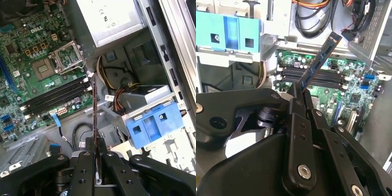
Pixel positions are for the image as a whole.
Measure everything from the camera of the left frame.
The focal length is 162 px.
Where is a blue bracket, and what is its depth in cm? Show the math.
Pixel: (152, 127)
Opposite edges: (129, 135), (179, 112)
Span in the image = √((179 − 129)² + (135 − 112)²) = 55 px
Physical span ≈ 8.2 cm
Distance = focal length × physical span ÷ span in the image = 162 × 8.2 ÷ 55 = 24.2 cm
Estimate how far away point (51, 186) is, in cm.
10.5
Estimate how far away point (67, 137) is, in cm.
39.5
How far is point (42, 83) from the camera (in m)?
0.367
